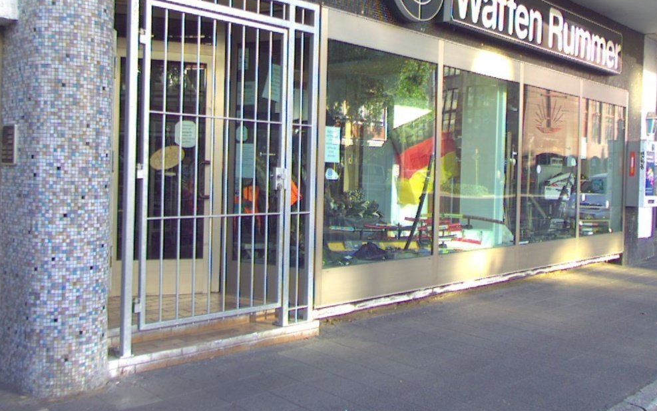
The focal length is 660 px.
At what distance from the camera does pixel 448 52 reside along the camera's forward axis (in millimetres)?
6891

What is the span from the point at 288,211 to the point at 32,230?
207 centimetres

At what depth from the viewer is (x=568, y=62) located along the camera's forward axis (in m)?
9.10

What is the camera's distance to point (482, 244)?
310 inches

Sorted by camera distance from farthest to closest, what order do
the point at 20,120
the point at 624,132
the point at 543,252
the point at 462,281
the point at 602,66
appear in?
1. the point at 624,132
2. the point at 602,66
3. the point at 543,252
4. the point at 462,281
5. the point at 20,120

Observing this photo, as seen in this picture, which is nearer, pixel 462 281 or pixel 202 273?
pixel 202 273

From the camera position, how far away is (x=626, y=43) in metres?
10.5

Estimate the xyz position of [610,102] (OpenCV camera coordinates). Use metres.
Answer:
(4.52, -1.60, 10.93)

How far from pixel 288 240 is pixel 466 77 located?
4.20 meters

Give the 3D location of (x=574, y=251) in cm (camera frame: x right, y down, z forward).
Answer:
(336, 60, 934)

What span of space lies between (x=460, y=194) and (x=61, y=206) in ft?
19.7

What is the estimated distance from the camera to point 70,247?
153 inches

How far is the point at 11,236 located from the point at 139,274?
1694 millimetres

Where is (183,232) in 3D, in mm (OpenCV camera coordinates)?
(-1146, 203, 5159)

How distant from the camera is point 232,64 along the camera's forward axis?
5.85 metres

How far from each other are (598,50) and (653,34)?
9.35 feet

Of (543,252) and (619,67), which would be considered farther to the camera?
(619,67)

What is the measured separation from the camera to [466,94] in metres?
8.50

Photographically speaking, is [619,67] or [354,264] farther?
[619,67]

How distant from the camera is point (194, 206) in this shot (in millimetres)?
4697

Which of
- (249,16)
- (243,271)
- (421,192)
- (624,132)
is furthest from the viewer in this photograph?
(624,132)

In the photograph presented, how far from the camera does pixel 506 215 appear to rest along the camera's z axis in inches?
368

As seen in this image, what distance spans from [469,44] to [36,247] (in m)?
5.01
